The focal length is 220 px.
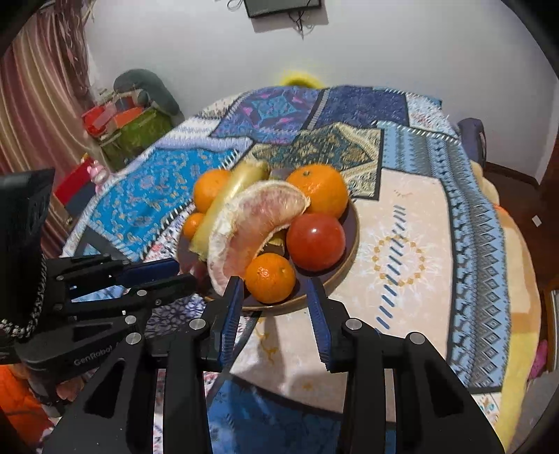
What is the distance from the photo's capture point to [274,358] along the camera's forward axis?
5.76 inches

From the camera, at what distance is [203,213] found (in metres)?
0.231

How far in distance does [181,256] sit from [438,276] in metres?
0.255

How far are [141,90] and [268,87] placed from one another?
1.183 m

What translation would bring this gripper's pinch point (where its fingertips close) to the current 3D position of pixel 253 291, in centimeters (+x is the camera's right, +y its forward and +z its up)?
(-1.6, 2.5, -0.7)

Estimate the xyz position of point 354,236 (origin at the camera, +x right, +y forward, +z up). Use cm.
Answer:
(7.3, 18.5, -0.5)

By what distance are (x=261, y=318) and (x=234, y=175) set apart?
0.435 feet

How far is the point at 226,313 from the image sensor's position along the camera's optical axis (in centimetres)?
8.3

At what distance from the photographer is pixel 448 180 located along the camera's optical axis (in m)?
0.232

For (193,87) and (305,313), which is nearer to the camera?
(305,313)

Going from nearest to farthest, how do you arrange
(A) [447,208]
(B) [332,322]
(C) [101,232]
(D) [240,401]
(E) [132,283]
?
(B) [332,322] → (D) [240,401] → (E) [132,283] → (A) [447,208] → (C) [101,232]

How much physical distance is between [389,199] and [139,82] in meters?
1.641

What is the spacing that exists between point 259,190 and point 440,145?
1.117ft

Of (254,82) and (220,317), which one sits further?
(254,82)

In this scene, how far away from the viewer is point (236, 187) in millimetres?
192

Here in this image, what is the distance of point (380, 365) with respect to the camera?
4.9 centimetres

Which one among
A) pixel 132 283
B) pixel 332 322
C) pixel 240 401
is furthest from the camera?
pixel 132 283

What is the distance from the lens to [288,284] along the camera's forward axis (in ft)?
0.498

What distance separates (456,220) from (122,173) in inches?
24.44

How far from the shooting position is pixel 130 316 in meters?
0.093

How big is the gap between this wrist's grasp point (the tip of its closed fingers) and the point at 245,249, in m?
0.052

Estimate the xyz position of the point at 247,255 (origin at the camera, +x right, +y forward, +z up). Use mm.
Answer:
(-21, 172, -20)

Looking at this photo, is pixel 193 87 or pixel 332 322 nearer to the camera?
pixel 332 322

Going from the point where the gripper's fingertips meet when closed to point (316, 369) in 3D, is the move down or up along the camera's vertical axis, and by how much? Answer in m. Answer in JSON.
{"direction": "down", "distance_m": 0.067}

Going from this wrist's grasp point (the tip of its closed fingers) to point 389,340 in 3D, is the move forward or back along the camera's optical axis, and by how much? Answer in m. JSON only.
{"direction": "back", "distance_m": 0.066}

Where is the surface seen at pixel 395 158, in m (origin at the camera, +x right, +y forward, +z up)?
(0.188, 0.281, 0.113)

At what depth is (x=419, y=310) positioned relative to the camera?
0.143 meters
